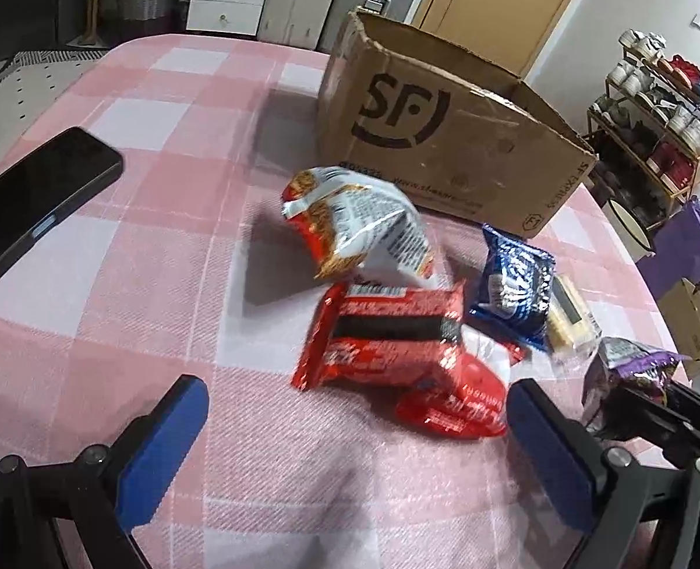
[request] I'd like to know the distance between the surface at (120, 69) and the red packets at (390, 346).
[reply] 39.5cm.
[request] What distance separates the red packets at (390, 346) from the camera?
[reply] 14.8cm.
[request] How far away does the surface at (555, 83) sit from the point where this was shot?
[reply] 189.0cm.
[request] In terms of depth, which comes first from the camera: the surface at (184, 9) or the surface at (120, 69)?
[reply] The surface at (120, 69).
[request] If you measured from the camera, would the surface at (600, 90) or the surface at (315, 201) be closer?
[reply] The surface at (315, 201).
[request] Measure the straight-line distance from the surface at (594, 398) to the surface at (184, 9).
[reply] 196.4cm.
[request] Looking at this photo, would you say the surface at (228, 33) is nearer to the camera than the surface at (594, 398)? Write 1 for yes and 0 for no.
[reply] 0
